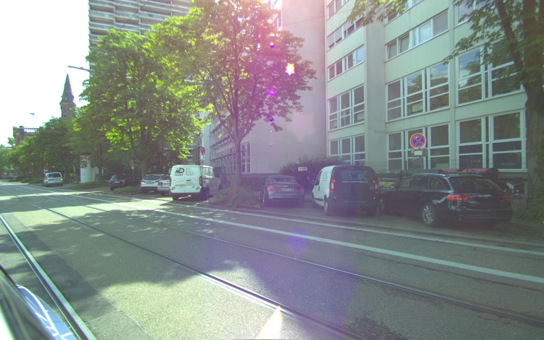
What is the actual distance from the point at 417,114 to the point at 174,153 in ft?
80.3

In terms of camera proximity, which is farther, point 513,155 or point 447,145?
point 447,145

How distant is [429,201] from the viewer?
784 centimetres

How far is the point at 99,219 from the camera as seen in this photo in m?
9.67

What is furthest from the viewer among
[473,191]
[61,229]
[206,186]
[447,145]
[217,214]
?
[447,145]

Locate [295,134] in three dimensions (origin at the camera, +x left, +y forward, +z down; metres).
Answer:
(-2.67, 26.96, -3.19)

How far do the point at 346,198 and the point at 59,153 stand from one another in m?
49.7

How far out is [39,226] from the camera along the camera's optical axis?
8.47 m

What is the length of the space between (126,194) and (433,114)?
22257 millimetres

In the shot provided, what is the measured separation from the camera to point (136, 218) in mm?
9719

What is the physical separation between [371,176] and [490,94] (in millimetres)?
10815

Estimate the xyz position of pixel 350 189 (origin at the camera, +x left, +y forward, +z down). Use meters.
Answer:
(-2.66, 9.08, 0.65)

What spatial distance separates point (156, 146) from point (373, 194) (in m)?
25.8

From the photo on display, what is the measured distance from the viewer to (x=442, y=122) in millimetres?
17307

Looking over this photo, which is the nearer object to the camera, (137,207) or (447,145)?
(137,207)

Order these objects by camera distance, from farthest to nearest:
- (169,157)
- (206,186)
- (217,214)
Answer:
(169,157)
(206,186)
(217,214)

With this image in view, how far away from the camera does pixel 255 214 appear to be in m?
10.6

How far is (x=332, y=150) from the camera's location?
1038 inches

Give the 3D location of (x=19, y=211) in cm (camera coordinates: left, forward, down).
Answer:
(1075, 1226, 180)

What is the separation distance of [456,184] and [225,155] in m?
30.6

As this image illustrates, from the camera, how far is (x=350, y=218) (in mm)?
8950

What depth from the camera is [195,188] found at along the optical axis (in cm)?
1508

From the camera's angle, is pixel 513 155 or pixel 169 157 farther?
pixel 169 157
